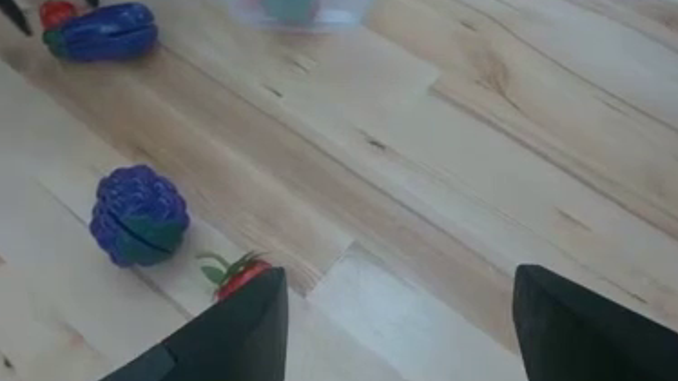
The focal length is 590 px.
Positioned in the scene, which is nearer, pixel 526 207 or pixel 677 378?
pixel 677 378

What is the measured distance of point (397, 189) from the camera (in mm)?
354

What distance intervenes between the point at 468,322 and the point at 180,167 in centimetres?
19.3

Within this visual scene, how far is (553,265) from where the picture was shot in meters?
0.330

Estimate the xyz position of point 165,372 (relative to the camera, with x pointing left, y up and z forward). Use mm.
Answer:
(19, -21, 67)

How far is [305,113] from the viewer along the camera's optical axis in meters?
0.382

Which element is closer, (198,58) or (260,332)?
(260,332)

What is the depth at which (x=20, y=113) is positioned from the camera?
38.2 cm

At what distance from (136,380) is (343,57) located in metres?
0.356

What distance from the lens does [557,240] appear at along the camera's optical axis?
13.30 inches

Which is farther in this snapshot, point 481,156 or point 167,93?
point 167,93

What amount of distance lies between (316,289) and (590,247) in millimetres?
159

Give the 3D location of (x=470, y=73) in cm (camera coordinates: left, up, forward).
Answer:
(-8.9, 7.9, 39.5)

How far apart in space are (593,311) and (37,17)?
0.448 meters

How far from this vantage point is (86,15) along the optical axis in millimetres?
388

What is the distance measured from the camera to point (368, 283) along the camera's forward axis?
0.327 metres

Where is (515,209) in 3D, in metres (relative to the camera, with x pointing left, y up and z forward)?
(-0.105, -0.011, 0.347)

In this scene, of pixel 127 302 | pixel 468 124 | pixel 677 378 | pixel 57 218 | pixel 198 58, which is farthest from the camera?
pixel 198 58

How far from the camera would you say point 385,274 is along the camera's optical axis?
330mm

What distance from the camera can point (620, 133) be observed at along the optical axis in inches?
14.59

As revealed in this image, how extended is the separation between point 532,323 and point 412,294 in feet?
0.759

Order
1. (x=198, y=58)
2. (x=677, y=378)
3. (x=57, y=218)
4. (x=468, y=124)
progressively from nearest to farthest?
(x=677, y=378) < (x=57, y=218) < (x=468, y=124) < (x=198, y=58)

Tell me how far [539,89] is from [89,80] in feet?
0.984
